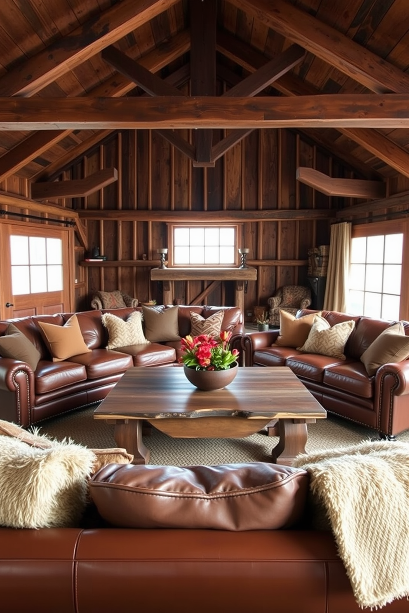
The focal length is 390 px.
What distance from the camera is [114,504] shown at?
0.97 m

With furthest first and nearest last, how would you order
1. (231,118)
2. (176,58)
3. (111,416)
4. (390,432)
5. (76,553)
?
(176,58) > (231,118) > (390,432) > (111,416) > (76,553)

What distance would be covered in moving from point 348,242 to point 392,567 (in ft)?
21.6

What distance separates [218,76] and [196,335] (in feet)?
17.4

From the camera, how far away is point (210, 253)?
8.04 meters

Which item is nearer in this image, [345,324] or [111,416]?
[111,416]

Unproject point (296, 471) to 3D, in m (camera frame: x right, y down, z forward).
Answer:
(0.24, 0.43, 1.02)

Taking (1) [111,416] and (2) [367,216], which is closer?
(1) [111,416]

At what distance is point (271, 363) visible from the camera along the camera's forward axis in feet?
14.0

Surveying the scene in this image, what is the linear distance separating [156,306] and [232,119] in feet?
7.91

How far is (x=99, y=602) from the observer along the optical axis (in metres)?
0.87

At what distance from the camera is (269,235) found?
26.0ft

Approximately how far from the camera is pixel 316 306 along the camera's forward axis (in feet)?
24.8

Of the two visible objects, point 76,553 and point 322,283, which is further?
point 322,283

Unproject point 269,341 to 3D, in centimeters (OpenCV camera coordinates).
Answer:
(77, 41, 466)

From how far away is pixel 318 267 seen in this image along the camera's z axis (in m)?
7.39

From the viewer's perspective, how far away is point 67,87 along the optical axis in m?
5.07

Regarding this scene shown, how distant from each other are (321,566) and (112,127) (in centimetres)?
402

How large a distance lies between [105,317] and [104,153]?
4.47 meters

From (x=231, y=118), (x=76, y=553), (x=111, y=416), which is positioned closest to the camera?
(x=76, y=553)

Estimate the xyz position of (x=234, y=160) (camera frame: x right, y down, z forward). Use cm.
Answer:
(59, -287, 774)

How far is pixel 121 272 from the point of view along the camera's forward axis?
7.92 meters

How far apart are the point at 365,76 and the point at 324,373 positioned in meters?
2.98
